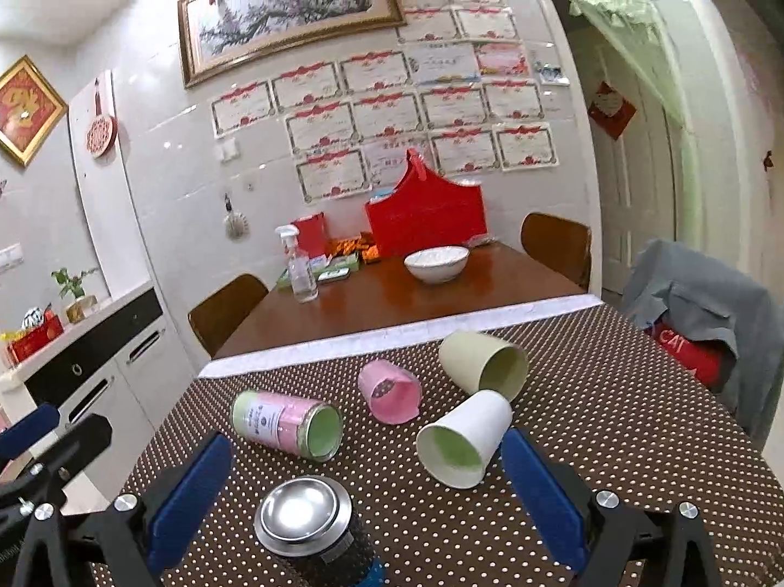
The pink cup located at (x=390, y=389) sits 40.3 centimeters from the camera.
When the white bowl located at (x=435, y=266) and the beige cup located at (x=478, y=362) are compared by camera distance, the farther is the white bowl.
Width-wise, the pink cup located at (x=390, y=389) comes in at 6.3 centimeters.
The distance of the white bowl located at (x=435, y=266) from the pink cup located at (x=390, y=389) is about 46.0 centimeters.
